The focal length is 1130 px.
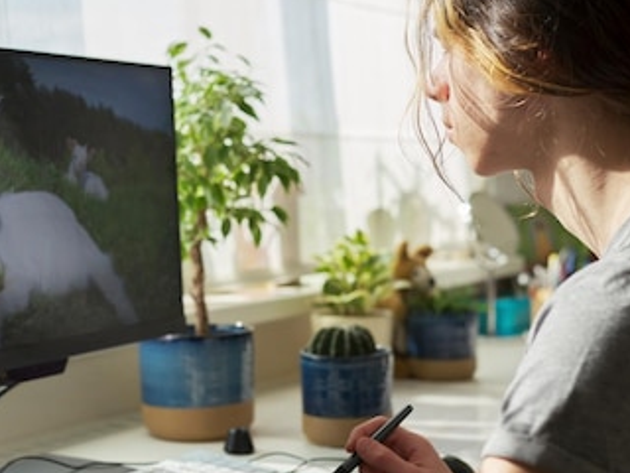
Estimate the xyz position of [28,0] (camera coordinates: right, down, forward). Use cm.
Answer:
(-42, -35, 164)

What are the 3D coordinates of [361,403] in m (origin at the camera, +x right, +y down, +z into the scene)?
(0.06, 0.23, 1.56)

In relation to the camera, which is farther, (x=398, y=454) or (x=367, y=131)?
(x=367, y=131)

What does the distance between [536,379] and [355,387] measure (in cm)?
87

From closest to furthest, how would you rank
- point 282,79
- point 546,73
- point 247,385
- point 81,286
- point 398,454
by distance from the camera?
point 546,73
point 398,454
point 81,286
point 247,385
point 282,79

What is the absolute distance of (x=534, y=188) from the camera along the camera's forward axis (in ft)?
3.32

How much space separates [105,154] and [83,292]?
174 mm

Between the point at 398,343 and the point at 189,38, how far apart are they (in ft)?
2.22

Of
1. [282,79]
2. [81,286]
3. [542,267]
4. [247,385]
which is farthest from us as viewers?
[542,267]

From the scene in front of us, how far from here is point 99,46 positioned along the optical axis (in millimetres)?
1790

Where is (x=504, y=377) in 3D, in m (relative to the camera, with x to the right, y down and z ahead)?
(0.34, 0.25, 2.08)

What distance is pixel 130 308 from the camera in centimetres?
142

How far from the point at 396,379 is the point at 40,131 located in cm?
101

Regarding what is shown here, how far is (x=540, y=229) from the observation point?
3.08m

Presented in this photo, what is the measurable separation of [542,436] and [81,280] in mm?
790

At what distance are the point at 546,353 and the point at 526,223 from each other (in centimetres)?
236

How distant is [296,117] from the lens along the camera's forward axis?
93.1 inches

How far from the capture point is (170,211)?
1.50m

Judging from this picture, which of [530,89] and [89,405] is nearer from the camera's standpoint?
[530,89]

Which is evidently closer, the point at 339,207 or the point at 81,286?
the point at 81,286

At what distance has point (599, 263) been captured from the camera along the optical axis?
754 mm

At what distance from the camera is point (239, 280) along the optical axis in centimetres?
214

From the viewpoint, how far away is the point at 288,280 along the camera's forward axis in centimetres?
229
